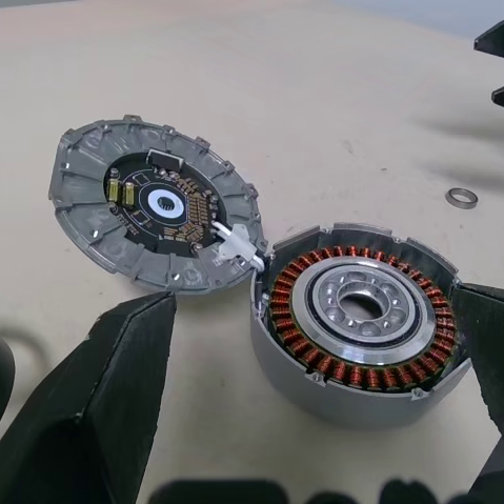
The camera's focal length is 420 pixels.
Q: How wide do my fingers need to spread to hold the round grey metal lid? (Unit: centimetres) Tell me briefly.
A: Somewhere near 8.4 cm.
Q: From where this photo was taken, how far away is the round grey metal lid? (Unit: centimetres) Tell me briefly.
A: 16.3 cm from the camera.
